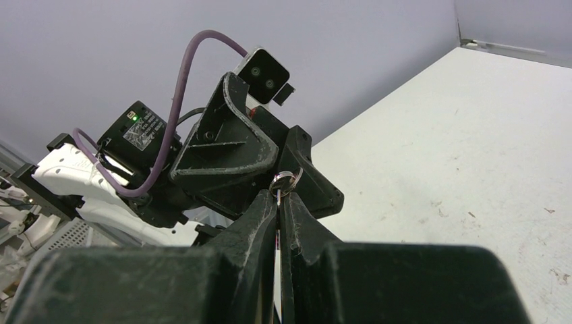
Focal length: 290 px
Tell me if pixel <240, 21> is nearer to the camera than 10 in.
Nope

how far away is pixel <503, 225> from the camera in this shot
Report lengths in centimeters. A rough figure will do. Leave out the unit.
42

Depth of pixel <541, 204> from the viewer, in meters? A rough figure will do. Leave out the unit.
0.41

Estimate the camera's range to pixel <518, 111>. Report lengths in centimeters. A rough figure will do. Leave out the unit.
54

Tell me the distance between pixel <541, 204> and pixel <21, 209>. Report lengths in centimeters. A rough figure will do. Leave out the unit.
159

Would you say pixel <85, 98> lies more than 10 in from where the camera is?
Yep

